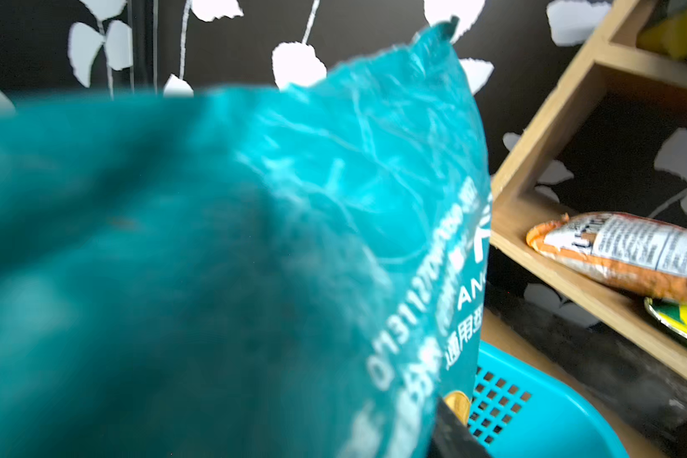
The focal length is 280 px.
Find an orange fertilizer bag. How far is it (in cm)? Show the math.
Location: (637, 250)
Edge pixels: (615, 286), (633, 215)
Apparent size = √((633 − 615)² + (286 − 215)²) = 73 px
Physical size ≈ 5.7 cm
Depth = focal length × physical size ÷ apparent size = 280 × 5.7 ÷ 73 = 21.9 cm
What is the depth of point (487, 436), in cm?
24.8
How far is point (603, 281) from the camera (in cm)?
23.9
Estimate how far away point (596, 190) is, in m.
0.434
